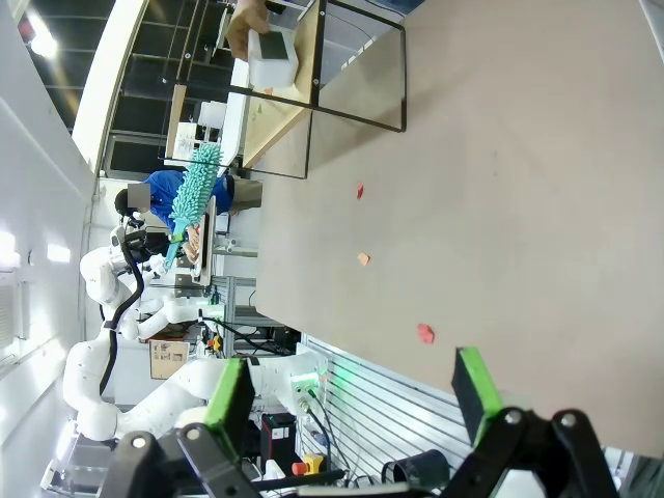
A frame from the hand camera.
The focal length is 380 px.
> Depth to the spot at pixel <379, 438>, please.
(a) 30.9 inches
(b) 20.4 inches
(c) 13.4 inches
a
> Depth to the spot at pixel <630, 353>, please.
(a) 2.7 inches
(b) 1.4 inches
(c) 9.2 inches
(d) 4.9 inches
c
> Depth to the spot at pixel <447, 455>, please.
(a) 11.1 inches
(b) 23.0 inches
b
